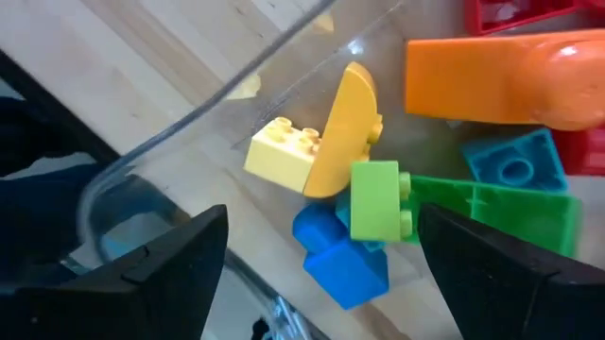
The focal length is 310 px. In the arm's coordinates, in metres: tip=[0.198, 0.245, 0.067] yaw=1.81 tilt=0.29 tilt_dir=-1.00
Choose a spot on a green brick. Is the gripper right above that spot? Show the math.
Green brick: pixel (376, 200)
Spot straight below the gripper: (347, 172)
Gap right in the image ≈ 0.014 m
Gap up in the image ≈ -0.001 m
Image right, in the arm's axes = (cos(yaw), sin(yaw)) = (cos(1.81), sin(1.81)) = (-0.237, 0.972)
Image up, in the arm's axes = (-sin(yaw), cos(yaw)) = (-0.972, -0.237)
Move = gap right * image right + gap up * image up = 0.014 * (-0.237, 0.972) + (-0.001) * (-0.972, -0.237) = (-0.002, 0.014) m
New position = tip + move = (0.198, 0.245) + (-0.002, 0.014) = (0.196, 0.259) m
Length of the move = sqrt((-0.002)^2 + 0.014^2) = 0.014 m
Lined up (within 0.02 m)? 0.014 < 0.02, so yes
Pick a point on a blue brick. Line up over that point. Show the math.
Blue brick: pixel (341, 254)
Spot straight below the gripper: (347, 172)
Gap right in the image ≈ 0.000 m
Gap up in the image ≈ -0.048 m
Image right, in the arm's axes = (cos(yaw), sin(yaw)) = (cos(1.81), sin(1.81)) = (-0.237, 0.972)
Image up, in the arm's axes = (-sin(yaw), cos(yaw)) = (-0.972, -0.237)
Move = gap right * image right + gap up * image up = 0.000 * (-0.237, 0.972) + (-0.048) * (-0.972, -0.237) = (0.047, 0.011) m
New position = tip + move = (0.198, 0.245) + (0.047, 0.011) = (0.245, 0.256) m
Length of the move = sqrt(0.047^2 + 0.011^2) = 0.048 m
Lined up to begin with (within 0.02 m)? 0.048 >= 0.02, so no
